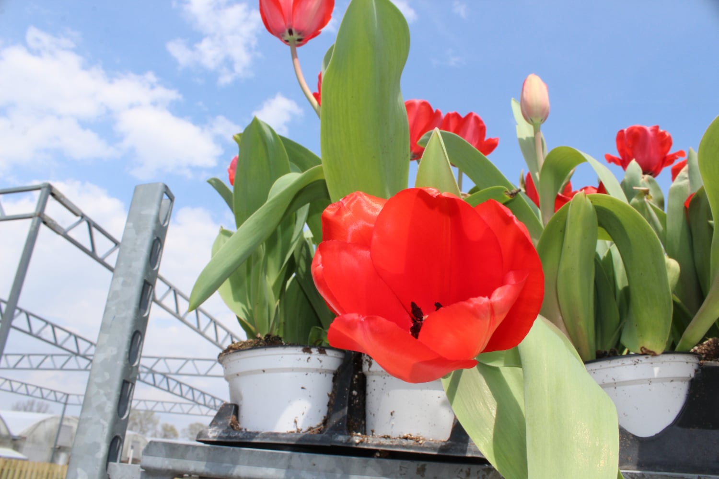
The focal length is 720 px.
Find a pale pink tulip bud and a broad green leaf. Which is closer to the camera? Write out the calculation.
Pale pink tulip bud: at (534, 100), depth ≈ 72.0 cm
Broad green leaf: at (578, 276), depth ≈ 52.5 cm
Depths: 52.5 < 72.0
Closer: broad green leaf
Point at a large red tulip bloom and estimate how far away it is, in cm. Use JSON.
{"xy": [426, 280], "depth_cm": 37.3}
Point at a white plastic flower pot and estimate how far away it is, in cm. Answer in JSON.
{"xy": [280, 386], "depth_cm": 57.6}
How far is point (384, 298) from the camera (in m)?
0.369
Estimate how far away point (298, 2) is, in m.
0.646
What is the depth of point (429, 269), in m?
0.371
